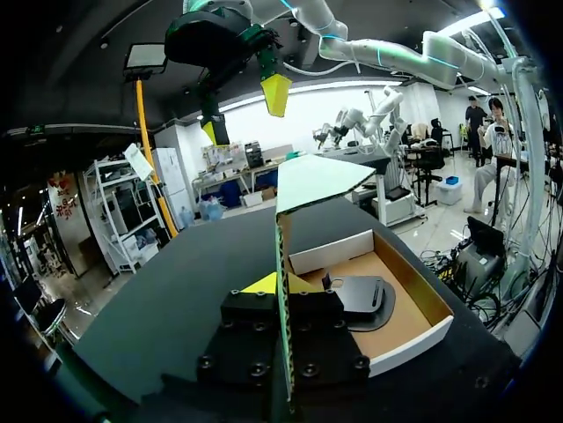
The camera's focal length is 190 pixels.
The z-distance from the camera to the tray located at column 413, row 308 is 14.7 cm.
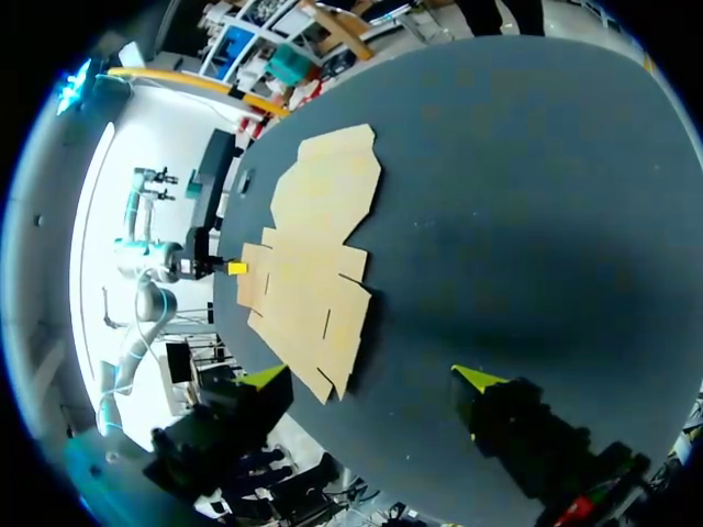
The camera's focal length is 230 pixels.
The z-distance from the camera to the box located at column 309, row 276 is 33.5 cm.
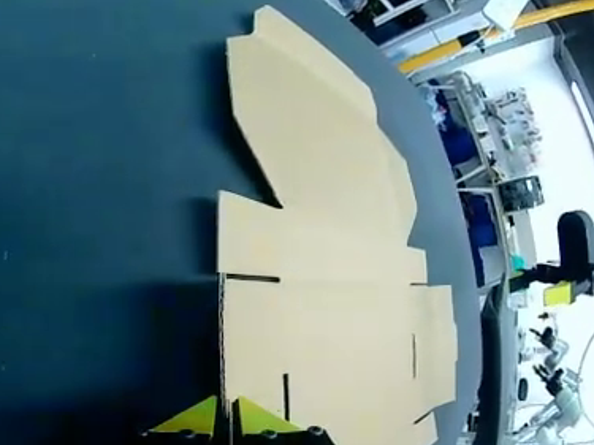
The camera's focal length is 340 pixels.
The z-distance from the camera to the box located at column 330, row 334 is 18.1 cm.
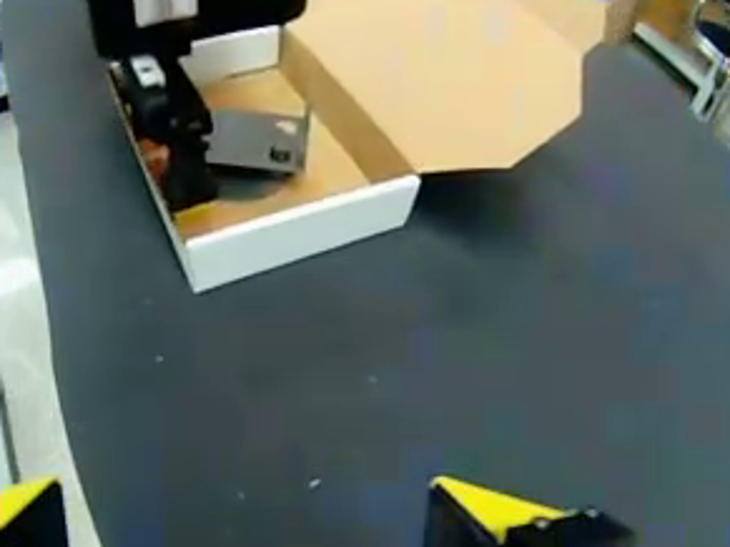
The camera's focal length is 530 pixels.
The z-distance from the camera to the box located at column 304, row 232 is 29.3 cm.
